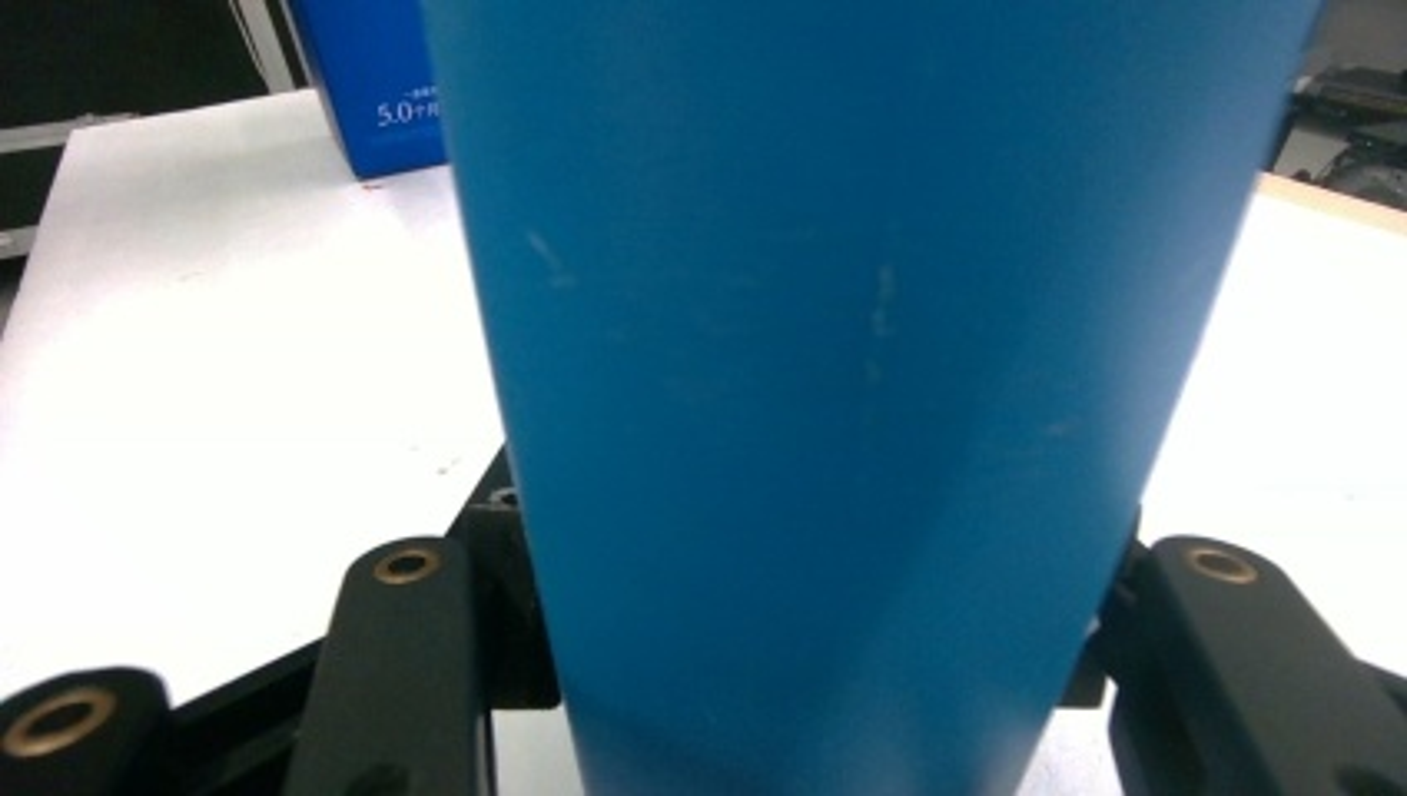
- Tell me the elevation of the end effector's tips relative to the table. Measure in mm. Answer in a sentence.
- To bring its tips level with the table, the hand must descend 64 mm.
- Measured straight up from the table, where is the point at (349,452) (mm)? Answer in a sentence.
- Measured up from the table, the point at (349,452) is at 0 mm.
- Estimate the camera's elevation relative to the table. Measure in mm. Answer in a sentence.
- The camera is 139 mm above the table.
